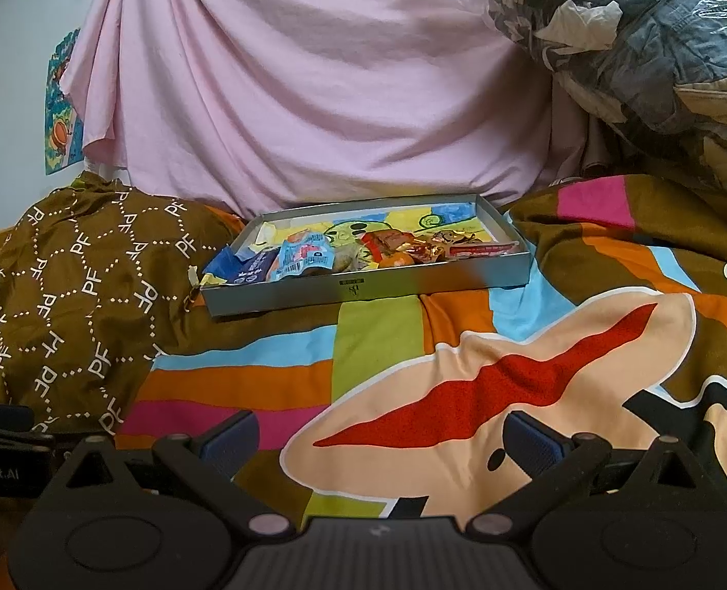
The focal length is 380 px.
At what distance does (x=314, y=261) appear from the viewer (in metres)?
0.362

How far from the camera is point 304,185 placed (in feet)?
1.891

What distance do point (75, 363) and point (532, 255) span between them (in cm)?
49.4

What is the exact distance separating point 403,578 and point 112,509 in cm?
4.8

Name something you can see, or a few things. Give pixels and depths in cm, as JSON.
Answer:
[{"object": "colourful striped bedspread", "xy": [482, 376], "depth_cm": 28.0}, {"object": "small orange fruit", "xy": [397, 261], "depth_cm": 37.5}, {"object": "red-and-white bar", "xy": [484, 250], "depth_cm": 34.7}, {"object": "pink sheet", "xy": [302, 94], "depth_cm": 55.8}, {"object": "light blue packet", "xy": [302, 258], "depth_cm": 37.3}, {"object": "shallow grey box", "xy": [379, 289], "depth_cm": 37.9}]

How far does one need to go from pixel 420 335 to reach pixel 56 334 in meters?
0.405

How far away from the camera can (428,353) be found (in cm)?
31.6

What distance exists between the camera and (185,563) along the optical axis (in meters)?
0.038

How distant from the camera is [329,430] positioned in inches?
11.02

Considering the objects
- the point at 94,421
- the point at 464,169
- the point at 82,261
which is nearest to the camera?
the point at 94,421

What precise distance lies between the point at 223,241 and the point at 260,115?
0.755 feet

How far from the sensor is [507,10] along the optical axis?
0.360 meters

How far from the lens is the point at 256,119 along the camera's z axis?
0.570 meters

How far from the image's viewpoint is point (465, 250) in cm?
35.0

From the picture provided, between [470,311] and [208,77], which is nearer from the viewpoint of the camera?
[470,311]

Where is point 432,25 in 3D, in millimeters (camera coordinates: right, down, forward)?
(108, -458, 520)

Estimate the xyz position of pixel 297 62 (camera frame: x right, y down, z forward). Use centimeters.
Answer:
(-11.4, -39.3, 55.2)

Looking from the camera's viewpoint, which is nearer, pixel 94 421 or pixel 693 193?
pixel 94 421
